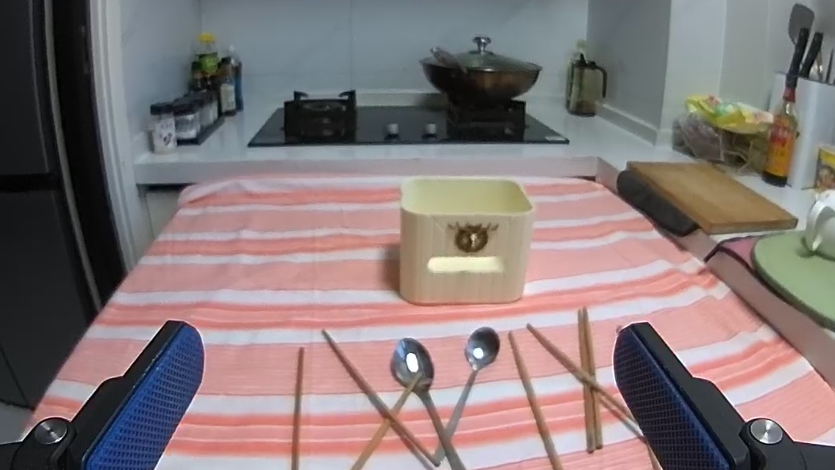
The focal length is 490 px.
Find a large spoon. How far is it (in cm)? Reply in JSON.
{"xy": [413, 364], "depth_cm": 47.1}
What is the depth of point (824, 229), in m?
0.512
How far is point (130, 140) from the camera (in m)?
0.935
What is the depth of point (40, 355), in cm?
102.4
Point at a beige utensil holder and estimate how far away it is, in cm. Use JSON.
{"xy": [466, 229], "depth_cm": 56.7}
